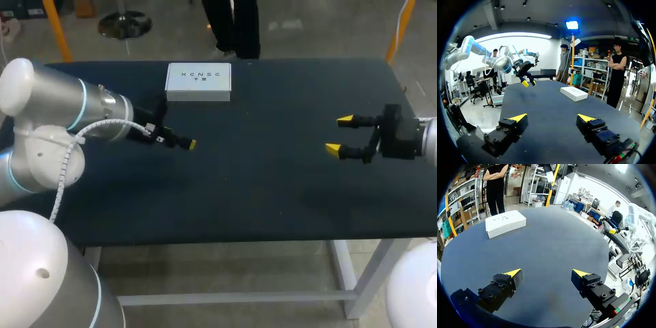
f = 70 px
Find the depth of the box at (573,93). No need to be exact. Approx. 52 centimetres.
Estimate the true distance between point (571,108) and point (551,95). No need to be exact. Approx. 22 centimetres.
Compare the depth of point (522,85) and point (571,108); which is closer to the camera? Point (571,108).
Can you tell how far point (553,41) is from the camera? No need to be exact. Approx. 337 centimetres.
